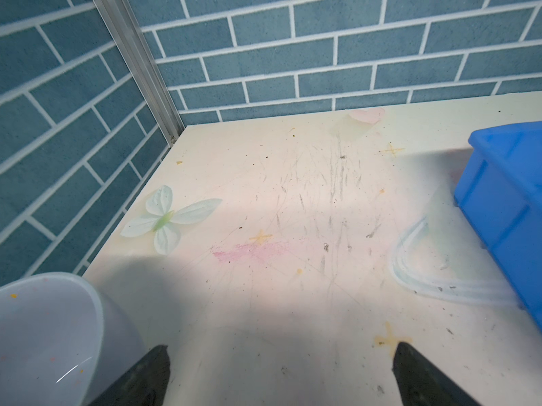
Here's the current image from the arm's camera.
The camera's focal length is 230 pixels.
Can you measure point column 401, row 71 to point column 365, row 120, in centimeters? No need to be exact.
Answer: 10 centimeters
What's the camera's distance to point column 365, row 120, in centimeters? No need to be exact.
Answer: 33 centimeters
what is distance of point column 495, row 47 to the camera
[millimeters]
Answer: 309 millimeters
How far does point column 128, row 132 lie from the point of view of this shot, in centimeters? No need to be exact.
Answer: 38 centimeters
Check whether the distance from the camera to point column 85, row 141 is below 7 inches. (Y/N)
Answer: N
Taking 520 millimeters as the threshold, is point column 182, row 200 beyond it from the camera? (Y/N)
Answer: N
